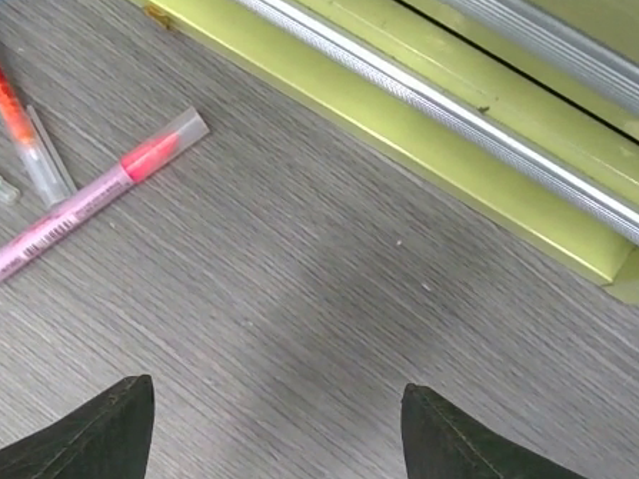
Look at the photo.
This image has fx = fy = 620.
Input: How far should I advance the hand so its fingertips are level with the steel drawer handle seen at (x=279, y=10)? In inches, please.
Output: Roughly 4.5 in ahead of the tips.
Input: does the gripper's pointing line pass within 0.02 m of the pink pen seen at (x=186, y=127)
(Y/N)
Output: N
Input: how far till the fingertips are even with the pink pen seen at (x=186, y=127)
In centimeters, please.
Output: 14.4 cm ahead.
